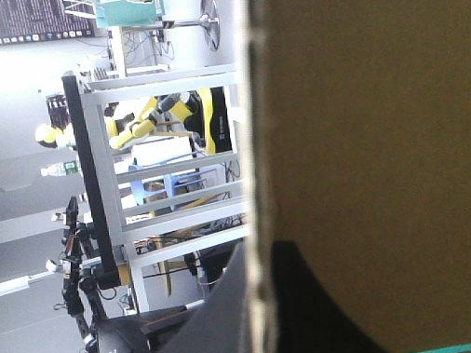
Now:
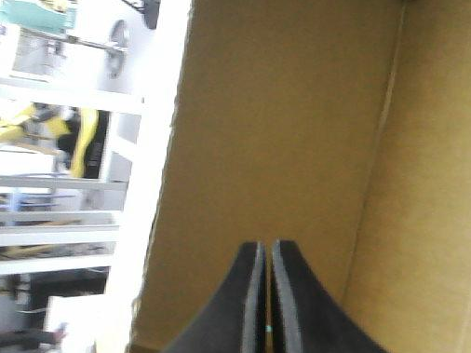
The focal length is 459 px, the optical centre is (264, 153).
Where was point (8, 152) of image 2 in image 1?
[152, 142]
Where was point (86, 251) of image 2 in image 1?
[238, 219]
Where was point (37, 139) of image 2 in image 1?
[170, 124]
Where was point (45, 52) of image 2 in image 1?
[152, 43]
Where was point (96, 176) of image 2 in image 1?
[229, 148]
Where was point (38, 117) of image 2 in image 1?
[161, 107]
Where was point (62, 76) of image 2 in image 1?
[173, 62]
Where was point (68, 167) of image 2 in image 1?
[203, 144]
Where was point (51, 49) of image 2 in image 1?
[156, 38]
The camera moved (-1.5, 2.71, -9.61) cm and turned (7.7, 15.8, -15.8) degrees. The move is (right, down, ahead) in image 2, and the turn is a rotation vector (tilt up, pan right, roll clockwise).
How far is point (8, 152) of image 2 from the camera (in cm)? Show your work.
Match in image 1: (152, 142)
Lens distortion: small
Corrected for the turn = (152, 142) rotated by (-7.7, -15.8, 15.8) degrees = (5, 153)
Parallax in x = 5 - 8 = -3 px, too small to triangulate
Depth ~ 351.8 cm
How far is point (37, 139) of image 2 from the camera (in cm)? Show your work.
Match in image 1: (170, 124)
Lens distortion: small
Corrected for the turn = (170, 124) rotated by (-7.7, -15.8, 15.8) degrees = (33, 140)
Parallax in x = 33 - 37 = -4 px, too small to triangulate
Depth ~ 334.6 cm
